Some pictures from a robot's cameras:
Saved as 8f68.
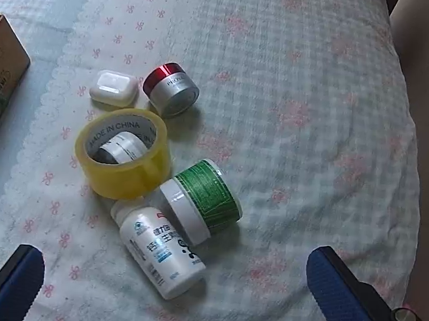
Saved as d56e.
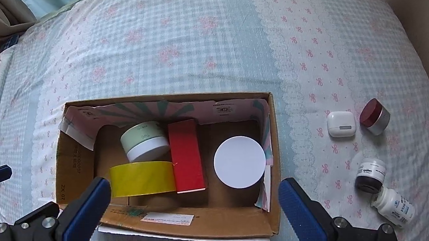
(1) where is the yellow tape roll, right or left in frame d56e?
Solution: Left.
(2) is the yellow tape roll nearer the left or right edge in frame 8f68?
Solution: Left.
